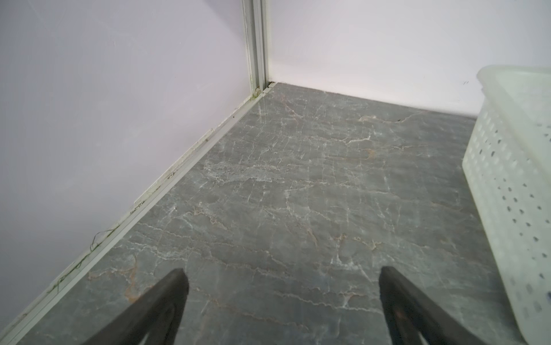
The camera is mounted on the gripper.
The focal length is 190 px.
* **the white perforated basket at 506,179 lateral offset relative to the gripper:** 18.5 cm to the right.
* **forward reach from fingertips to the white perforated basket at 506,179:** 7.2 cm.
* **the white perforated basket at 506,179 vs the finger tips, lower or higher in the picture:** Higher.
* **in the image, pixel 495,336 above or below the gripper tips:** Below.
